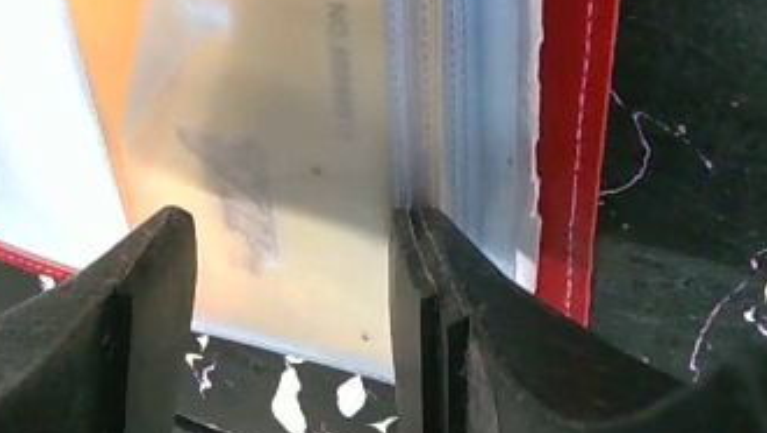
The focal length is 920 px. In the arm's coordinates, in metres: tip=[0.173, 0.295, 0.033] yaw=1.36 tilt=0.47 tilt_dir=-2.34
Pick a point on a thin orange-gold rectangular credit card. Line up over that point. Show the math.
Thin orange-gold rectangular credit card: pixel (273, 115)
Going straight down, the gripper lands at: (305, 202)
Offset right in the picture ~ -0.005 m
Offset up in the picture ~ 0.017 m
Picture right, in the arm's axes = (cos(yaw), sin(yaw)) = (cos(1.36), sin(1.36)) = (0.209, 0.978)
Picture up, in the arm's axes = (-sin(yaw), cos(yaw)) = (-0.978, 0.209)
Move = offset right * picture right + offset up * picture up = -0.005 * (0.209, 0.978) + 0.017 * (-0.978, 0.209) = (-0.018, -0.001) m
Goal = tip + move = (0.173, 0.295) + (-0.018, -0.001) = (0.155, 0.294) m
Distance to move = sqrt((-0.018)**2 + (-0.001)**2) = 0.018 m
Already lined up (within 0.02 m)? 0.018 < 0.02, so yes
